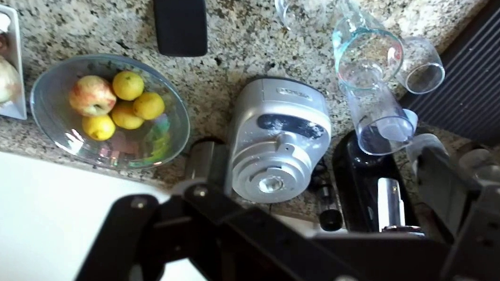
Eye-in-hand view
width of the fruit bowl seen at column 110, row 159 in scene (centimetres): 29.1
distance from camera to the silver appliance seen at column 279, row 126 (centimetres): 66.9
